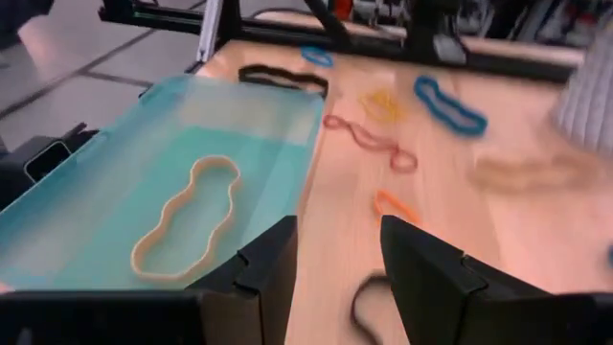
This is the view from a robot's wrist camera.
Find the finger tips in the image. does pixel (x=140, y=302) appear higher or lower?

lower

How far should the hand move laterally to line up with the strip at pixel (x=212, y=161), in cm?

11.5 to the left

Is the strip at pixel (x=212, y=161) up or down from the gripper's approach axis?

down

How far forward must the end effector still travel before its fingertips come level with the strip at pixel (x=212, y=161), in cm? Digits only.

22.4

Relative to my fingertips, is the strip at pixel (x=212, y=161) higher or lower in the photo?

higher

